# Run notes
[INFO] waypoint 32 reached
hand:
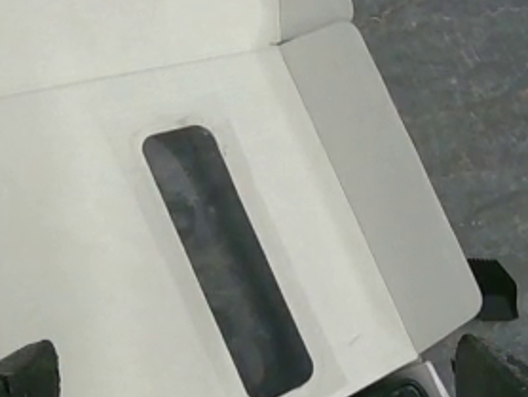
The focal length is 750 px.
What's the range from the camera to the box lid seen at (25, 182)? Approximately 35.2 centimeters
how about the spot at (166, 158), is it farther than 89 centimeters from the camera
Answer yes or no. No
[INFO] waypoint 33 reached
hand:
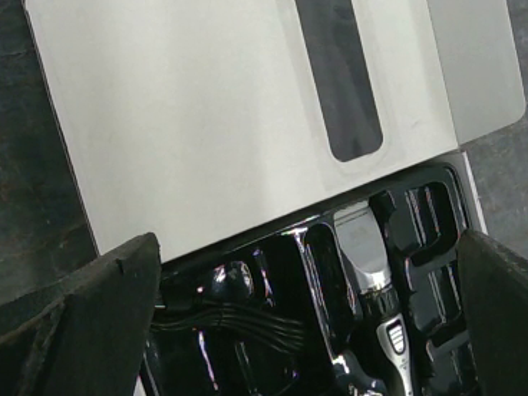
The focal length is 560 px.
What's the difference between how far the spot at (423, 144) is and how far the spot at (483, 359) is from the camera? Approximately 25.6 centimeters
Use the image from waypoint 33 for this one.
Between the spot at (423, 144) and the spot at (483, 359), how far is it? Approximately 27.3 centimeters
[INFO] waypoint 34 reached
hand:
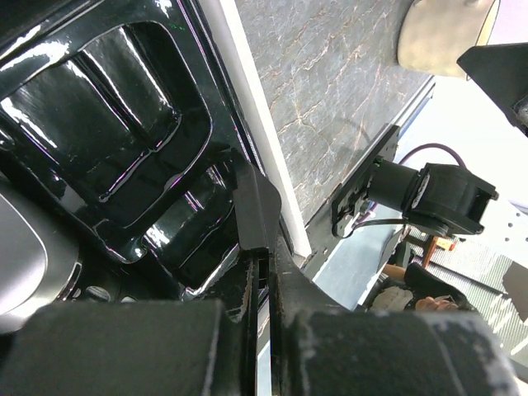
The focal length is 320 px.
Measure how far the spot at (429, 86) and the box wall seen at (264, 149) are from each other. Approximately 58.9 centimeters
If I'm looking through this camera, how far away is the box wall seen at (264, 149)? Approximately 14.6 centimeters
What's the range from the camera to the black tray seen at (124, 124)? Approximately 10.7 centimeters
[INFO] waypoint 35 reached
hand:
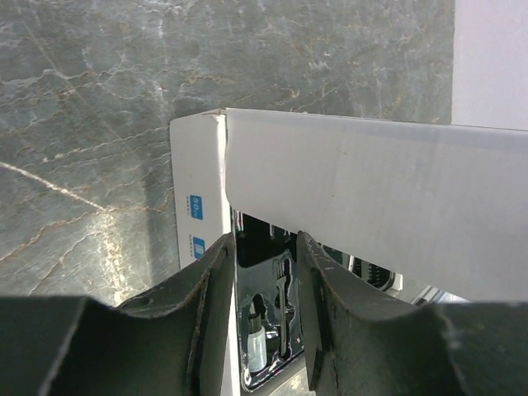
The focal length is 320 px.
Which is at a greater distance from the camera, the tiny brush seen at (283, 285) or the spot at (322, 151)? The tiny brush seen at (283, 285)
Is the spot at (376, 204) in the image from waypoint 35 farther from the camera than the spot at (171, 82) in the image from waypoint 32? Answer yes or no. No
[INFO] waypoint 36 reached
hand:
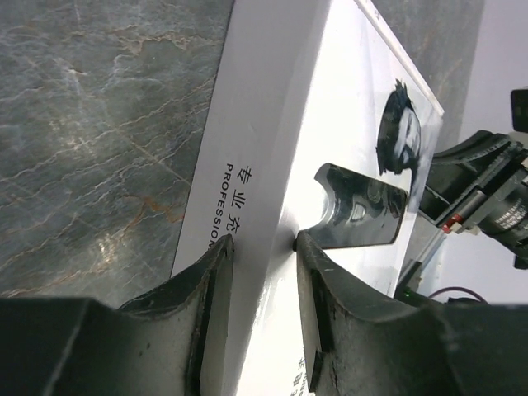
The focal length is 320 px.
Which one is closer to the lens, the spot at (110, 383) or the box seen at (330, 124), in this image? The spot at (110, 383)
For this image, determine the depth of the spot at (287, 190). Approximately 14.2 centimeters
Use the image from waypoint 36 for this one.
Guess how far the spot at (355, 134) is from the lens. Approximately 17.7 centimeters
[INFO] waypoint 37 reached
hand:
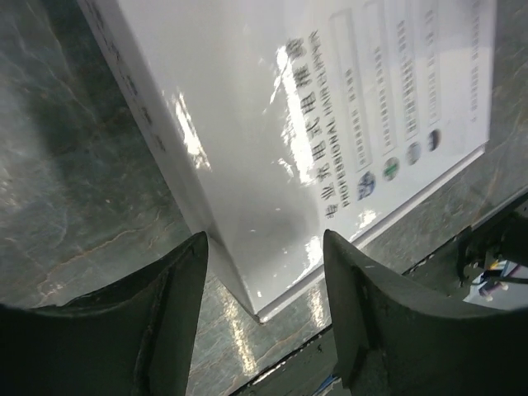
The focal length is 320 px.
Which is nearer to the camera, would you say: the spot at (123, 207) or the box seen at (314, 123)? The box seen at (314, 123)
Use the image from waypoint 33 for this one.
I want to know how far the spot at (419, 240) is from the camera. Approximately 39.7 centimeters
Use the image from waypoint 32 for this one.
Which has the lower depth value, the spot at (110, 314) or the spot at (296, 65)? The spot at (110, 314)
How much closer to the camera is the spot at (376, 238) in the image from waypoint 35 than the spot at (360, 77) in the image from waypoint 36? 3.7 centimeters
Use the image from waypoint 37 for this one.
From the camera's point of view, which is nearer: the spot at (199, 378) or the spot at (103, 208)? The spot at (103, 208)
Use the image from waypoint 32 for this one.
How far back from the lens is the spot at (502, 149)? Approximately 64.1 centimeters
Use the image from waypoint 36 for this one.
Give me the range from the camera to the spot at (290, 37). Approximately 14.7 centimeters
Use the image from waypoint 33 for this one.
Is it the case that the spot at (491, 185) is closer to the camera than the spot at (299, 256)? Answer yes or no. No
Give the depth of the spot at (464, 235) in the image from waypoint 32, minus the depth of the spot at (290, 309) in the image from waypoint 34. 51.0 centimeters
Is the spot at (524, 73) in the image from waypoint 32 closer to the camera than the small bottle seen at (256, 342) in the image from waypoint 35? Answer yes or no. No
